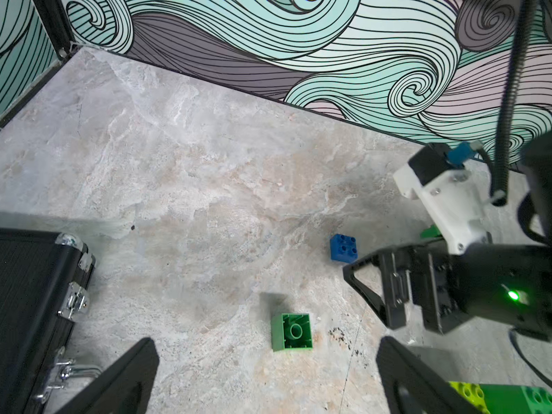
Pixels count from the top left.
Looking at this image, if the gripper moves 30 cm forward, will the fingertips travel beyond the green brick at (291, 325)? Answer in JSON.
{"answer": true}
Considering the black case at (8, 272) and the blue brick at (341, 243), which is closer to the gripper's fingertip position? Answer in JSON.
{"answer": "black case"}
In the camera image, which side of the gripper is the green brick at (291, 325) on: left or right? Answer in JSON.
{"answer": "right"}
Which direction on screen, down or up, brings the blue brick at (341, 243) to the green brick at (291, 325)? Answer in JSON.
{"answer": "down"}
